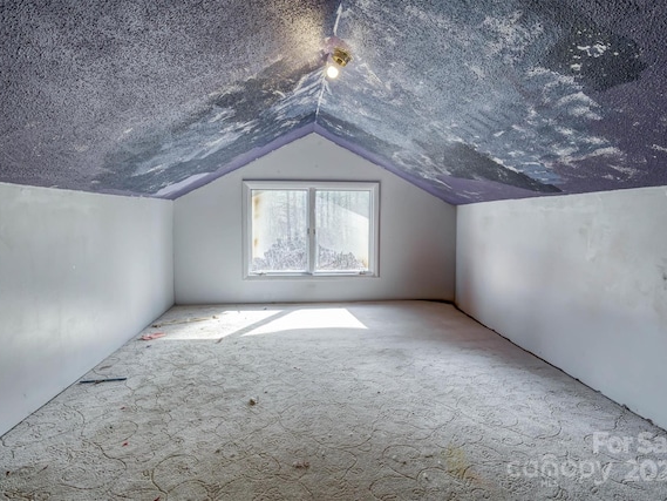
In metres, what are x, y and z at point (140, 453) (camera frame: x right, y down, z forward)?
(-0.94, 0.99, 2.05)

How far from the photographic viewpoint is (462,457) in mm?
2012

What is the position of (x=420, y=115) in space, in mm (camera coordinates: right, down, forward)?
(593, -922, 2858)

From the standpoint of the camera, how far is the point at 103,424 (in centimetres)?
234

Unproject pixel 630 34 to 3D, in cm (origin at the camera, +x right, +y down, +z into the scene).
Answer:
(93, -67, 130)

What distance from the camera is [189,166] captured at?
387cm

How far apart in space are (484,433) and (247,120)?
2717mm

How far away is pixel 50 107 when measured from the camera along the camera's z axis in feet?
5.58

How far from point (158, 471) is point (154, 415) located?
574mm

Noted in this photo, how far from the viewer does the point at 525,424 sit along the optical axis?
2322mm

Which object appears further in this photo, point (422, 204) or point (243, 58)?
point (422, 204)

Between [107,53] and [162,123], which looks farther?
[162,123]

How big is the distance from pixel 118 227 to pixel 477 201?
11.9ft

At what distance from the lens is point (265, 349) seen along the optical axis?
363 cm

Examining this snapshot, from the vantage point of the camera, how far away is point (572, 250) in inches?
121

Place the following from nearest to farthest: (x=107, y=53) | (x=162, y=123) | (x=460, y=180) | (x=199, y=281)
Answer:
1. (x=107, y=53)
2. (x=162, y=123)
3. (x=460, y=180)
4. (x=199, y=281)

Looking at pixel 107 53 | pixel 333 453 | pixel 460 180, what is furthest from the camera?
pixel 460 180

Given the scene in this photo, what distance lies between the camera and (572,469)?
6.28 feet

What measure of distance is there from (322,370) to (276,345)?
73 cm

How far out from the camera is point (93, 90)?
69.1 inches

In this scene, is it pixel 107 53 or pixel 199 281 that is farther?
pixel 199 281

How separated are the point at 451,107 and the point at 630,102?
103 centimetres

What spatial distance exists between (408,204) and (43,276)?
4110mm
